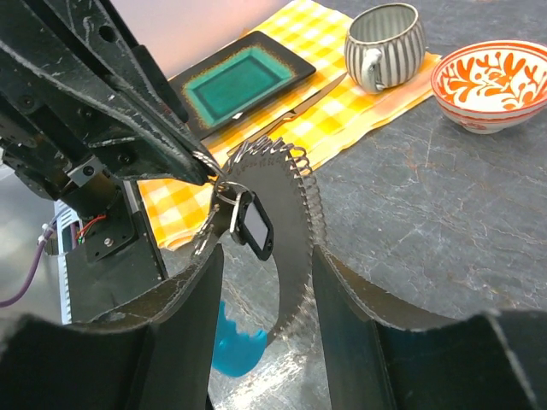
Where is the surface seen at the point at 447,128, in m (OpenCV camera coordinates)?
(0.202, -0.089, 0.382)

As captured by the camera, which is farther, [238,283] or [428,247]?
[238,283]

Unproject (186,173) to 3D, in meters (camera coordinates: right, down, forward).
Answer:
(-0.037, -0.014, 0.143)

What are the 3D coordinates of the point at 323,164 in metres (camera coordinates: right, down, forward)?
(0.063, -0.050, 0.408)

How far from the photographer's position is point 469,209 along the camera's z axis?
31.8 cm

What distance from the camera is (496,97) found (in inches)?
14.44

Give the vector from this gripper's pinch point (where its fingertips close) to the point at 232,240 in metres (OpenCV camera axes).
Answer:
(-0.044, 0.019, 0.236)

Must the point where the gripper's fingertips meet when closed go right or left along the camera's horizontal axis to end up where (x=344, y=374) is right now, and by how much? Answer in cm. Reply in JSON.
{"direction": "right", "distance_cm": 2.1}

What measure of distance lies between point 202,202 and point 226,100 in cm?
20.0

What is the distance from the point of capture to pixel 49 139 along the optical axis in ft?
0.592

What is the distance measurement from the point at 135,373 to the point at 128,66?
0.452 feet

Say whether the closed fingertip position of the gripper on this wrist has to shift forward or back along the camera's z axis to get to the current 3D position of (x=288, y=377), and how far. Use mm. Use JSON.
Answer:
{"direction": "forward", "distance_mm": 133}

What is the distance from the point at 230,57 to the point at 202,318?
0.590 metres

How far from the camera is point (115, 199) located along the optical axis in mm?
474

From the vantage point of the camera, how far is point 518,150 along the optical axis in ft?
1.109

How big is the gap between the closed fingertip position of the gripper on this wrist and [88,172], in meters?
0.121

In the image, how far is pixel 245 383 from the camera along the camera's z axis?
11.40 inches

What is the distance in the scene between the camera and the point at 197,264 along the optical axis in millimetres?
119

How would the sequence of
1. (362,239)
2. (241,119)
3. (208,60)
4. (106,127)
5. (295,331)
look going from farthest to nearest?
(208,60), (241,119), (362,239), (295,331), (106,127)

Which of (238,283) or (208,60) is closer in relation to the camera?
(238,283)

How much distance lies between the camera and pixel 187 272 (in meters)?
0.111

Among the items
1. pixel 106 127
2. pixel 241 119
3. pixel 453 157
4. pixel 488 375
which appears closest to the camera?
pixel 488 375

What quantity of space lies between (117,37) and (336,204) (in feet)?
0.885

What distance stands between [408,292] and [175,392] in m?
0.260

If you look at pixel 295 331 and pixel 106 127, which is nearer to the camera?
pixel 106 127

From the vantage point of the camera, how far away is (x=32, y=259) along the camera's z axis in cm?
47.4

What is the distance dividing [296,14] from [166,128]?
0.627m
